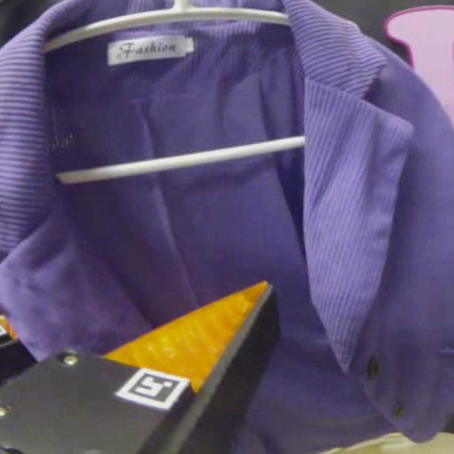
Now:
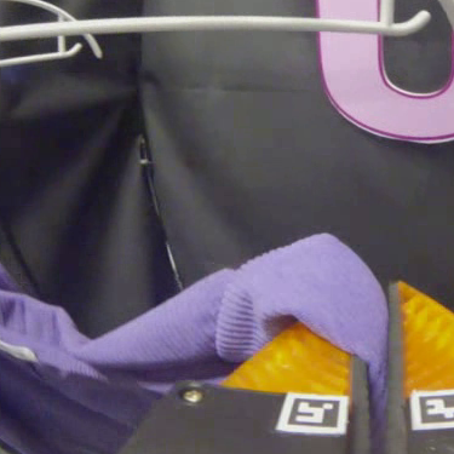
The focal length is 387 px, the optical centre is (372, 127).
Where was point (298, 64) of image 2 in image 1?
hidden
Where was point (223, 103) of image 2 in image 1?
hidden
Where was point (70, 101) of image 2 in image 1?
hidden
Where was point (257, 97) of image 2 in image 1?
hidden
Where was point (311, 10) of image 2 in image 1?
hidden
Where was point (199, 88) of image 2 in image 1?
hidden
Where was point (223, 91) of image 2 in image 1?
hidden
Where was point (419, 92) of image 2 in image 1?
hidden
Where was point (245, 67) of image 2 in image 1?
hidden
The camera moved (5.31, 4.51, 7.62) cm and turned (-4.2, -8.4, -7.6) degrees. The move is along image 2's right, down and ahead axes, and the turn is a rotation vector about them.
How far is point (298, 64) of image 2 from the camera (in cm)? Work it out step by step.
In image 1: hidden, so can't triangulate
Estimated depth ≈ 51.2 cm
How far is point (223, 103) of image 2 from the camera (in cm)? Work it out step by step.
In image 1: hidden, so can't triangulate
Estimated depth ≈ 56.6 cm
